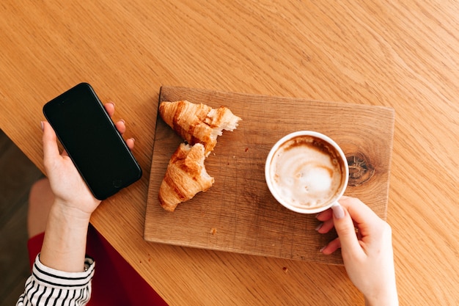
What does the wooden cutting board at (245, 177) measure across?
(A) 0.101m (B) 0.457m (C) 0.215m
C
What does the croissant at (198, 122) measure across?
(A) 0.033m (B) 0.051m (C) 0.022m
B
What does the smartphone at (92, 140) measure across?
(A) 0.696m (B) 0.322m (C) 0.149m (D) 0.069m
D
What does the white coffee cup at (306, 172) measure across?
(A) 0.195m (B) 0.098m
B
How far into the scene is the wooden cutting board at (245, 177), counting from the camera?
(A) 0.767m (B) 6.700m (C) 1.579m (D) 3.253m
A
